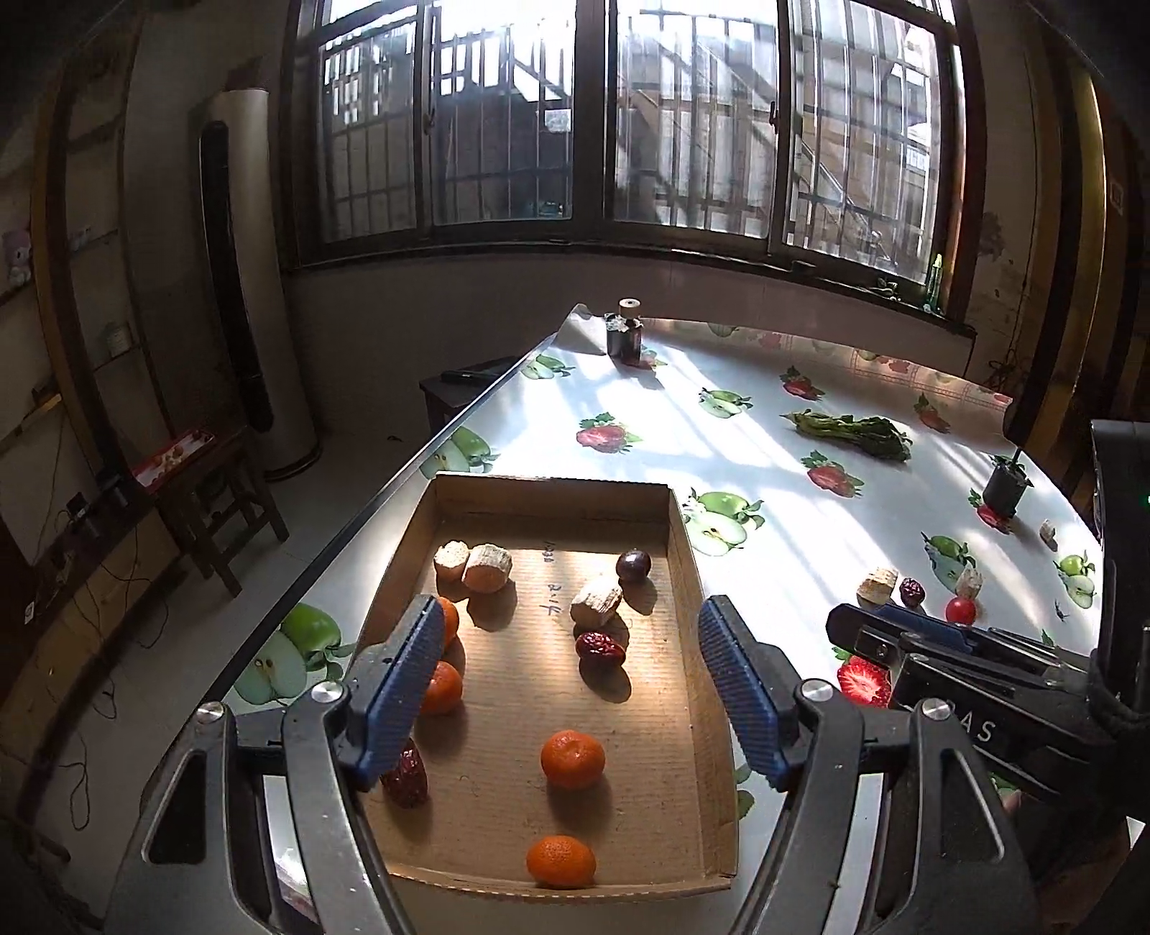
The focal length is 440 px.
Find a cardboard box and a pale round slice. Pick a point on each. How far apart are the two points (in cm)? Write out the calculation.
Cardboard box: pixel (660, 823), depth ≈ 18.1 cm
Pale round slice: pixel (489, 563), depth ≈ 29.5 cm
Offset in the image plane ≈ 16.3 cm
Depth offset = 29.5 − 18.1 = 11.4 cm
Straight-line distance = √(offset in the image plane² + depth offset²) = √(16.3² + 11.4²) = 19.9 cm
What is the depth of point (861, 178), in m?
0.952
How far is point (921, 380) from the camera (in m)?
0.584
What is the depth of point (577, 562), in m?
0.335
